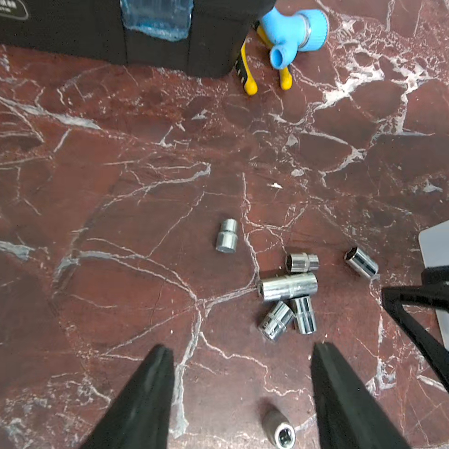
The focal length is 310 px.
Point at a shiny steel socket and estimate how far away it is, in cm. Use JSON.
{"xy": [284, 287], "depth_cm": 24.8}
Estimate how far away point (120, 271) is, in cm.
23.7
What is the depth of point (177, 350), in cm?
23.0
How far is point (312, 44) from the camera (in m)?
0.33
